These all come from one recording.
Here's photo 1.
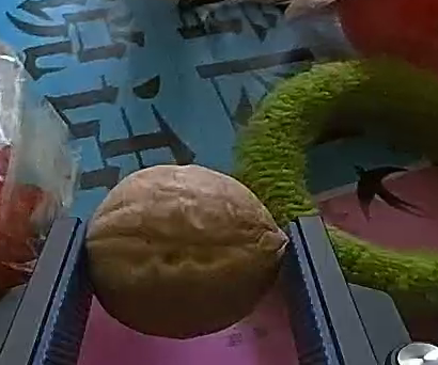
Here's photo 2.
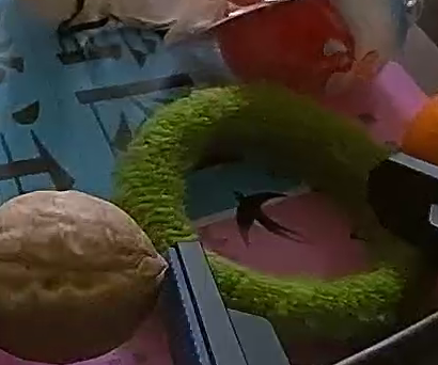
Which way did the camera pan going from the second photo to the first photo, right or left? Left
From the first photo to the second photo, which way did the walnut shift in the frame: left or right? Left
